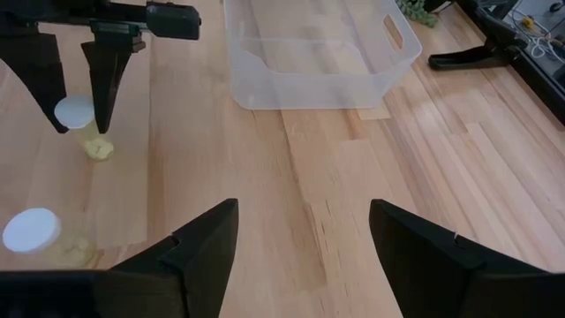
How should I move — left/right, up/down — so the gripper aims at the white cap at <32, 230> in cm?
15.7 centimeters left, 4.1 centimeters down
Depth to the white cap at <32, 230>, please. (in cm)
16.7 centimeters
